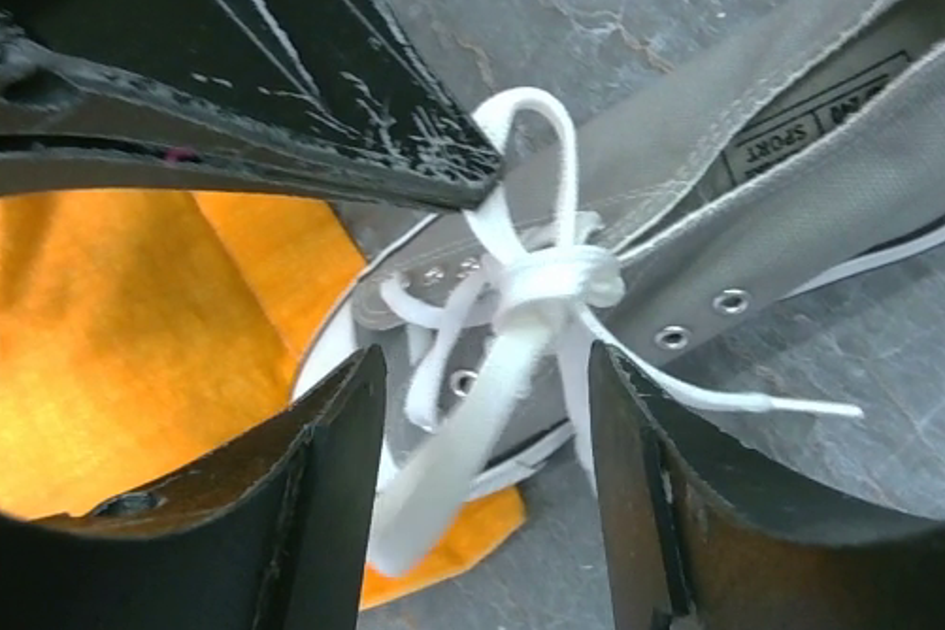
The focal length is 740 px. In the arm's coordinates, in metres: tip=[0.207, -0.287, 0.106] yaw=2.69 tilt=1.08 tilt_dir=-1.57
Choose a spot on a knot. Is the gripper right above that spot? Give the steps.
Knot: at (553, 281)
Where the gripper would land: (494, 362)
Offset right in the image ≈ 0.014 m
Offset up in the image ≈ 0.017 m
Image right, in the arm's axes = (cos(yaw), sin(yaw)) = (cos(2.69), sin(2.69)) = (-0.900, 0.436)
Image up, in the arm's axes = (-sin(yaw), cos(yaw)) = (-0.436, -0.900)
Move = offset right * image right + offset up * image up = 0.014 * (-0.900, 0.436) + 0.017 * (-0.436, -0.900) = (-0.020, -0.009) m
New position = tip + move = (0.207, -0.287) + (-0.020, -0.009) = (0.187, -0.296) m
Distance to move = sqrt((-0.020)^2 + (-0.009)^2) = 0.022 m
Lined up (within 0.02 m)? 0.022 >= 0.02, so no
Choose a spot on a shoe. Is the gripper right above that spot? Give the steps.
Shoe: at (885, 112)
Where the gripper would land: (494, 362)
Offset right in the image ≈ 0.067 m
Offset up in the image ≈ 0.047 m
Image right, in the arm's axes = (cos(yaw), sin(yaw)) = (cos(2.69), sin(2.69)) = (-0.900, 0.436)
Image up, in the arm's axes = (-sin(yaw), cos(yaw)) = (-0.436, -0.900)
Move = offset right * image right + offset up * image up = 0.067 * (-0.900, 0.436) + 0.047 * (-0.436, -0.900) = (-0.081, -0.013) m
New position = tip + move = (0.207, -0.287) + (-0.081, -0.013) = (0.126, -0.300) m
Distance to move = sqrt((-0.081)^2 + (-0.013)^2) = 0.082 m
Lined up (within 0.02 m)? 0.082 >= 0.02, so no
